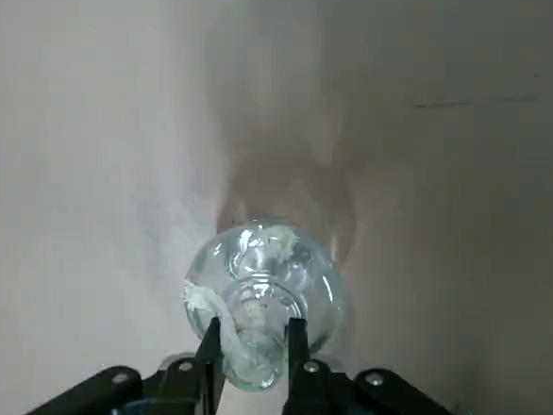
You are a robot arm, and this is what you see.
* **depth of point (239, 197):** 20.8 cm.
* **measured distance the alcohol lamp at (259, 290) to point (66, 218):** 13.4 cm.
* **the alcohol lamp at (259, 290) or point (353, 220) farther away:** Point (353, 220).
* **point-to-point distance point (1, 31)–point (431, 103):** 22.3 cm.
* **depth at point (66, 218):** 21.8 cm.
